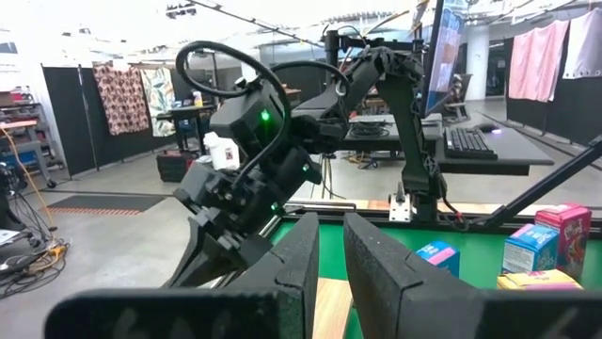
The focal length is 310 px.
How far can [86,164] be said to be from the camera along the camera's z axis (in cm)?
455.8

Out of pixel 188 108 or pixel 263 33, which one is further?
pixel 263 33

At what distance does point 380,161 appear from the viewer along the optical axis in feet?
13.008

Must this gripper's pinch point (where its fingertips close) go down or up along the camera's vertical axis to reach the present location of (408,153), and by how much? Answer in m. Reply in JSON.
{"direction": "up", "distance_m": 0.059}

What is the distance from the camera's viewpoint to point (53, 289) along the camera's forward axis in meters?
2.055

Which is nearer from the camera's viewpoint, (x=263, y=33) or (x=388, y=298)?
(x=388, y=298)

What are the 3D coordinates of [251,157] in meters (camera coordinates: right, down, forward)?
(-0.058, -0.016, 0.338)

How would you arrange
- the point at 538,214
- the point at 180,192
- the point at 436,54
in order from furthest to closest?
1. the point at 436,54
2. the point at 538,214
3. the point at 180,192

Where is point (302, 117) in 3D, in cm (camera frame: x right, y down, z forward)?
(-0.2, -6.5, 35.9)

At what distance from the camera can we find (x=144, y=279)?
2076mm

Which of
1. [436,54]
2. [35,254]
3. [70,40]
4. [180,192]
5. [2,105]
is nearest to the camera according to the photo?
[180,192]

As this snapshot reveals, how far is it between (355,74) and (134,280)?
223.3cm

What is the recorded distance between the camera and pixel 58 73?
4119 millimetres

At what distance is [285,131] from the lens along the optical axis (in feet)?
1.076

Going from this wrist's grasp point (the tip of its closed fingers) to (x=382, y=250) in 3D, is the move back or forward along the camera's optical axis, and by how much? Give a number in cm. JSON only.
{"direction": "back", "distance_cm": 3.5}

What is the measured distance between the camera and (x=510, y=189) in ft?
9.664

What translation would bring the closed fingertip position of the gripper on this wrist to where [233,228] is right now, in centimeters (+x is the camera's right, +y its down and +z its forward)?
(-8.5, 4.1, 21.6)

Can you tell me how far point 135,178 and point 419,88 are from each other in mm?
4669

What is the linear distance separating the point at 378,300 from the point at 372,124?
3.935 feet

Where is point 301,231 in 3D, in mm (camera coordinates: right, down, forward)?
(-1, 17, 88)

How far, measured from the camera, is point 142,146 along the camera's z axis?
17.437 ft

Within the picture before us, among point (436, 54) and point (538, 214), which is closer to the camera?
point (538, 214)

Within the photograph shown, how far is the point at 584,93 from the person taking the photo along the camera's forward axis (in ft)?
11.818

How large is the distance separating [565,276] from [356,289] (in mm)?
382

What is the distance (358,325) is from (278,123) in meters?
0.330

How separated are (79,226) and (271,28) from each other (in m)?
3.935

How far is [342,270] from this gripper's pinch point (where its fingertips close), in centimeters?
51.6
